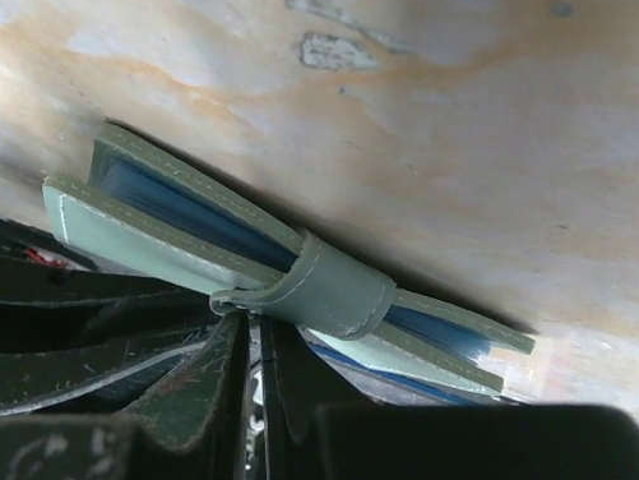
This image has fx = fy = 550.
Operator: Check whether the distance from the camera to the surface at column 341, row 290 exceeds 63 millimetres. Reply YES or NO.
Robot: YES
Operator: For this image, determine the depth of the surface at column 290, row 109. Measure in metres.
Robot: Roughly 0.062 metres from the viewpoint.
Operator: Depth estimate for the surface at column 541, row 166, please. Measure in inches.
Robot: The depth is 2.1 inches.
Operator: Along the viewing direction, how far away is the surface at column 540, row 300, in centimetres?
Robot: 9.9 centimetres, roughly.
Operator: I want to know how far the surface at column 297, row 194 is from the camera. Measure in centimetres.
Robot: About 9.2 centimetres from the camera.
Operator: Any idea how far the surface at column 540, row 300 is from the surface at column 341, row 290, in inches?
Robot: I'd say 1.4 inches.
